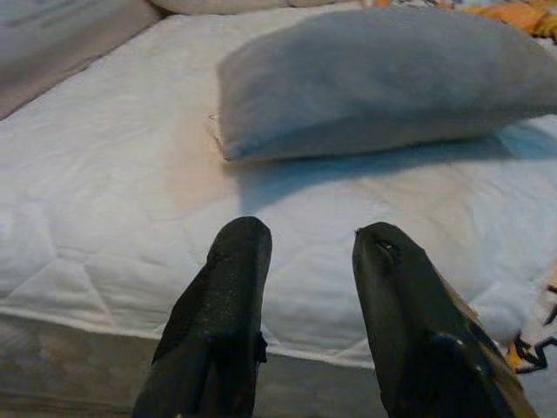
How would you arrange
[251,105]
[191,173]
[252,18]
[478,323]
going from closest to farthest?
[478,323]
[251,105]
[191,173]
[252,18]

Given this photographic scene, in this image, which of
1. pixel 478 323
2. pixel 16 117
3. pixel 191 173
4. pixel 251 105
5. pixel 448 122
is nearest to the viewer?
pixel 478 323

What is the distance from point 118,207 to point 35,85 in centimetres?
51.5

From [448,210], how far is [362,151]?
0.122m

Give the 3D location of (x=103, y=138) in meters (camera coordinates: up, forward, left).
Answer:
(0.113, 0.569, 0.285)

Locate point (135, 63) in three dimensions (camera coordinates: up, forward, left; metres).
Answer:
(0.349, 0.848, 0.348)

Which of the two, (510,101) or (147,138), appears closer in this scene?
(510,101)

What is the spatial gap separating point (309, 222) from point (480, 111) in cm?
23.0

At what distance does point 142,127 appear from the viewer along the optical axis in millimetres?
588

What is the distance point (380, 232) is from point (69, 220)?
447 millimetres

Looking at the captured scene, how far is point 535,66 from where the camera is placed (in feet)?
1.266

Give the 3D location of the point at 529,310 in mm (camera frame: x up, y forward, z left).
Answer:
(-96, 342, -237)

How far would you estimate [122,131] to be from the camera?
1.920 ft

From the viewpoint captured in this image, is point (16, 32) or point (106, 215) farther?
point (16, 32)

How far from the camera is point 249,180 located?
45.5cm

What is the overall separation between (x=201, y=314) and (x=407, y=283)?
0.129ft

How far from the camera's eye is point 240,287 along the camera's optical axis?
0.068 meters

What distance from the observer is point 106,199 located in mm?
453

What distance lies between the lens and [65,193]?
0.468 metres

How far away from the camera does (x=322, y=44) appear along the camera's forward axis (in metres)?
0.371

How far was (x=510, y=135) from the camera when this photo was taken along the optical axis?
0.489 metres

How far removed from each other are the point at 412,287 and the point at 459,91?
1.255 ft

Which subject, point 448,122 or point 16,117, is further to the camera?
point 16,117
